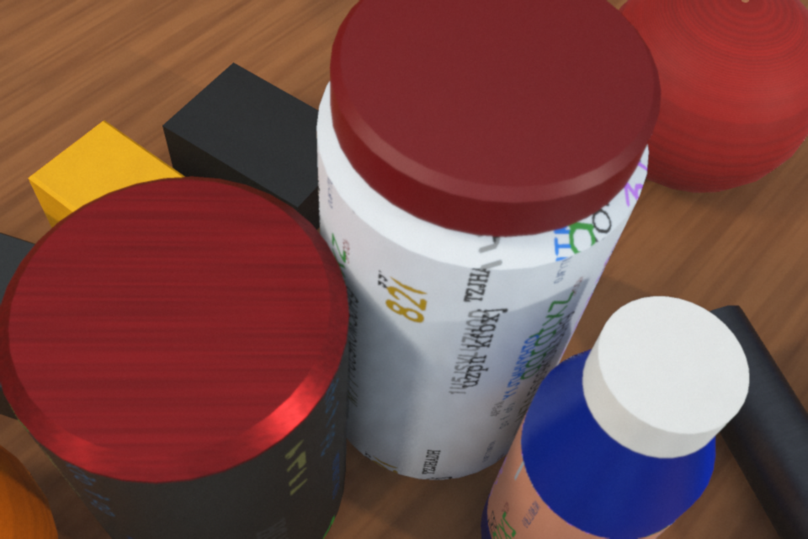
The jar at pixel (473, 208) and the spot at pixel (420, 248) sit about 1.7 cm from each other.
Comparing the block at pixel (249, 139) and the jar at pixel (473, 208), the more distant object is the block.
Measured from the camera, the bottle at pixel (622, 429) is 17.4 cm away.
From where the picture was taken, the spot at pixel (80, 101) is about 35.7 cm away.
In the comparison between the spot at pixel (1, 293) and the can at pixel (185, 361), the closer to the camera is the can at pixel (185, 361).
